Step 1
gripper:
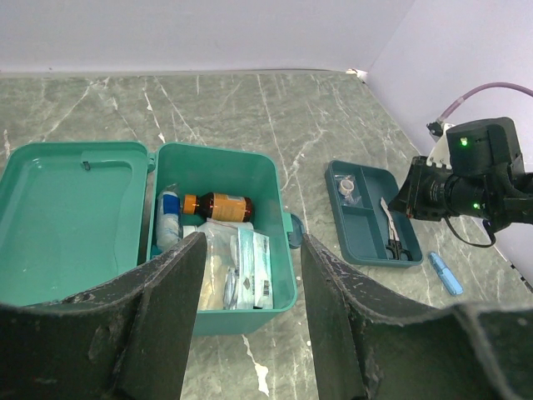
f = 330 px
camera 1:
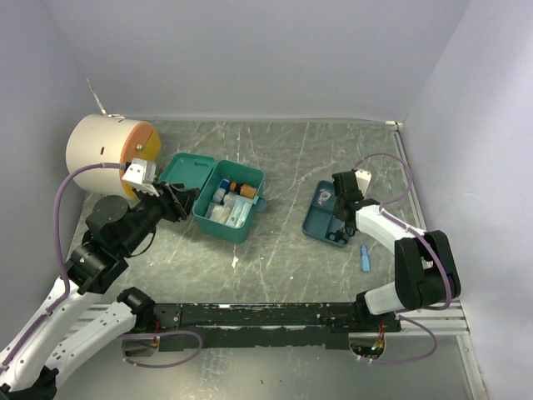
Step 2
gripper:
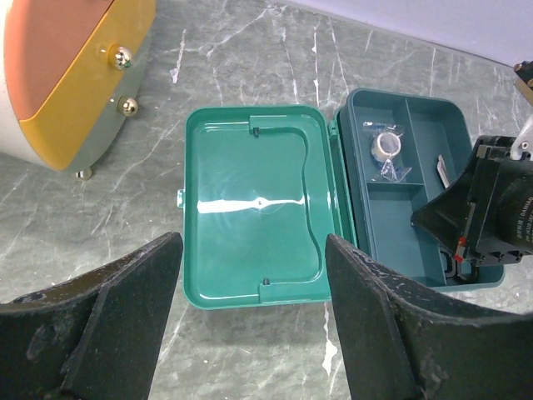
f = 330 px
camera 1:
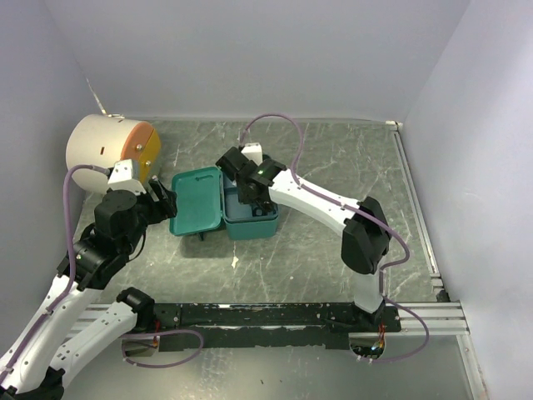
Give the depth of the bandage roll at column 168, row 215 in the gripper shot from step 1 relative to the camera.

0.435 metres

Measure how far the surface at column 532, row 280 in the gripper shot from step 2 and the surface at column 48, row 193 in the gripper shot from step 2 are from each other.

0.726 metres

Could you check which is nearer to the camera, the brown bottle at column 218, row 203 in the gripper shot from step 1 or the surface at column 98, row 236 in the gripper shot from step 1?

the surface at column 98, row 236 in the gripper shot from step 1

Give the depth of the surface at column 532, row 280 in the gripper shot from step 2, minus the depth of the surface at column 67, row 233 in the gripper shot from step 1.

0.180 metres

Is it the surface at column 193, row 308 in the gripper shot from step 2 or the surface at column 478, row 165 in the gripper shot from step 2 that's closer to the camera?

the surface at column 478, row 165 in the gripper shot from step 2

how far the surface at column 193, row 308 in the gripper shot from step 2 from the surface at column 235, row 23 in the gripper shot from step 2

0.450 metres

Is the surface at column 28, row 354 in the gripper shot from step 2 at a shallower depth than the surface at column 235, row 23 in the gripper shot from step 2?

yes

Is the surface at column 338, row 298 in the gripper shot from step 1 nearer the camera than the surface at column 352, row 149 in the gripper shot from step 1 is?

yes

